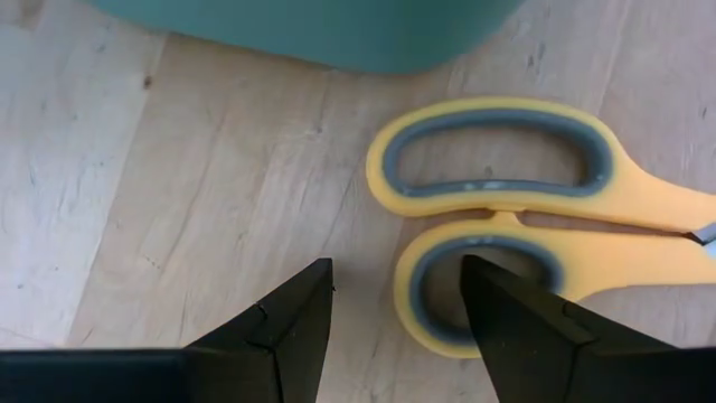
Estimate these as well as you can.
Question: How far off is pixel (549, 306) from whoever took this picture?
(1) 7.2 centimeters (2) 10.7 centimeters
Answer: 1

Question: How far off is pixel (185, 198) from whoever took this picture?
(1) 5.5 centimeters (2) 10.4 centimeters
Answer: 2

Question: How far off is pixel (580, 169) from whoever took this picture?
(1) 9.5 centimeters (2) 14.1 centimeters (3) 20.9 centimeters
Answer: 1

Question: How far off is pixel (172, 46) from whoever took this picture?
(1) 10.3 centimeters (2) 6.4 centimeters (3) 4.0 centimeters (4) 2.5 centimeters
Answer: 1

Question: How far off is pixel (138, 309) from whoever took this picture?
(1) 15.4 centimeters (2) 31.9 centimeters (3) 10.7 centimeters (4) 22.1 centimeters
Answer: 3

Question: How far off is pixel (324, 144) from whoever took this picture?
(1) 5.3 centimeters (2) 10.1 centimeters (3) 2.8 centimeters
Answer: 2

